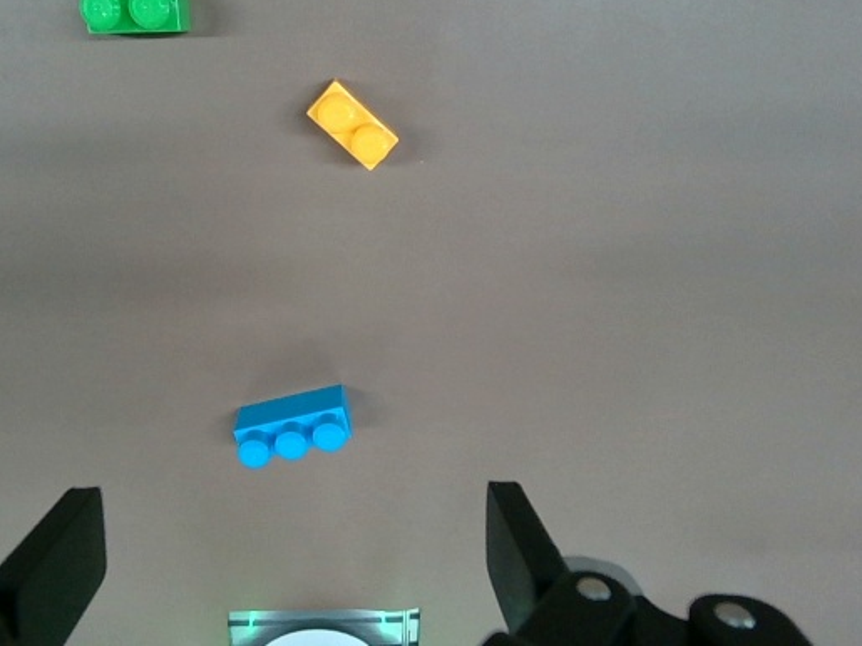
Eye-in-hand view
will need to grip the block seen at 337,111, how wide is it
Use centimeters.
Around 3.1 centimeters.
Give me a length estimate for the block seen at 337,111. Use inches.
Around 2.5 inches.
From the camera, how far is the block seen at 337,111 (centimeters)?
Around 45.5 centimeters.
